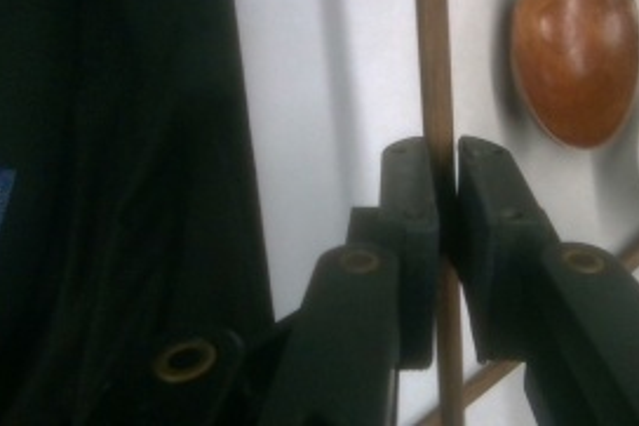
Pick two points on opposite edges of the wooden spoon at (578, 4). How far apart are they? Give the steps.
Physical span ≈ 3.6 cm
Edges: (518, 4), (635, 4)
Span in the image = 635 − 518 = 117 px
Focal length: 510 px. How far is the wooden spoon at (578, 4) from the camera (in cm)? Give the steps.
Distance = focal length × physical span ÷ span in the image = 510 × 3.6 ÷ 117 = 15.7 cm
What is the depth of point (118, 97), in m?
0.203
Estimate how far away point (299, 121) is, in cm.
16.4
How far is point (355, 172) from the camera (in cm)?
16.5
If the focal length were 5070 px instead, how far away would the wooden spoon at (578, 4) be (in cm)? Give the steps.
Distance = focal length × physical span ÷ span in the image = 5070 × 3.6 ÷ 117 = 156.0 cm
